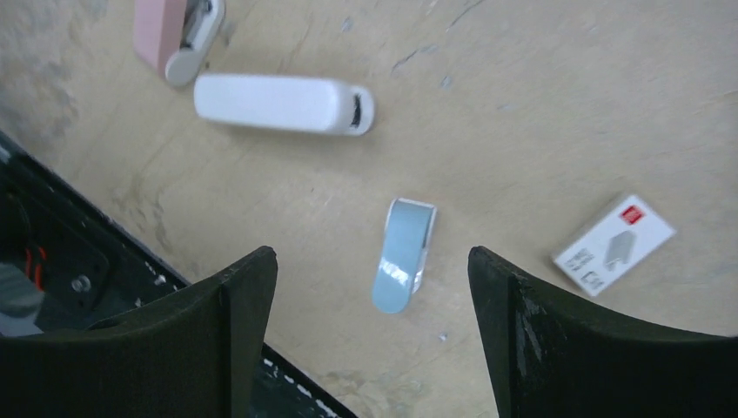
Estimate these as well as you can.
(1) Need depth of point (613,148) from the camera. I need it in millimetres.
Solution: 210 millimetres, roughly.
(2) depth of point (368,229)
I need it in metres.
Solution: Somewhere near 0.255 metres.
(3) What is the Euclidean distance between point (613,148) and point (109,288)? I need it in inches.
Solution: Best guess: 15.2 inches.
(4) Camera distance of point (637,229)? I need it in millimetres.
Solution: 201 millimetres or so.
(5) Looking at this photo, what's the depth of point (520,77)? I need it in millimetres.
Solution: I'd say 214 millimetres.
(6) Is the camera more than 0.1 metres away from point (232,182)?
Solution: yes
